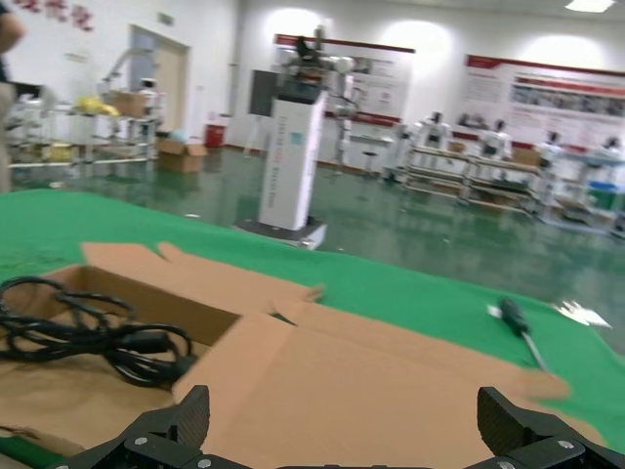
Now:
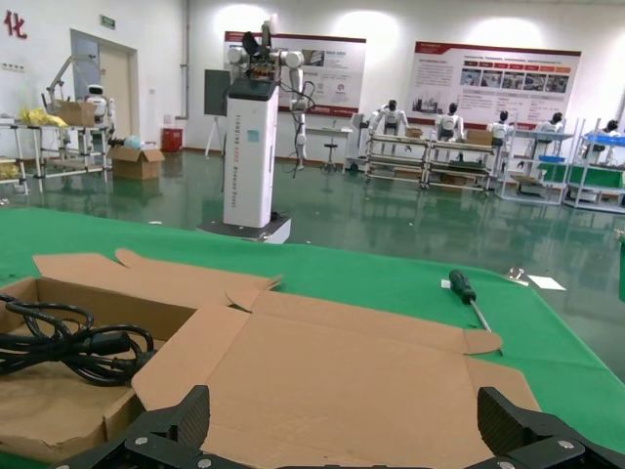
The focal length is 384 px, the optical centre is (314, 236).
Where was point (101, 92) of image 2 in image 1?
[152, 85]
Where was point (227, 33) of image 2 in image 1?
[277, 36]
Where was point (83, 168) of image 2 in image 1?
[129, 157]
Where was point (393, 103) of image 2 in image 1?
[437, 115]
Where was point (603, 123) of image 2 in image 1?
out of view
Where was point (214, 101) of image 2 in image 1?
[259, 101]
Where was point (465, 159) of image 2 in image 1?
[508, 179]
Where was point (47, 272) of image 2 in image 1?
[94, 260]
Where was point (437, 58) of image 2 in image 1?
[487, 72]
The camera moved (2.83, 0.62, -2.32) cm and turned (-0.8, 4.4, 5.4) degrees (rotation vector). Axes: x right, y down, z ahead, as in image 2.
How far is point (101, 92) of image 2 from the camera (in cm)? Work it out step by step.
In image 1: (152, 85)
Lens distortion: small
Without the rotation = (152, 85) rotated by (0.8, -4.4, -5.4) degrees = (100, 91)
Parallax in x = 100 - 101 = -1 px, too small to triangulate
Estimated depth ≈ 499.9 cm
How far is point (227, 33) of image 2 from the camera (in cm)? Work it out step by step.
In image 1: (277, 36)
Lens distortion: small
Without the rotation = (277, 36) rotated by (0.8, -4.4, -5.4) degrees = (227, 32)
Parallax in y = 32 - 33 = -1 px, too small to triangulate
Estimated depth ≈ 656.5 cm
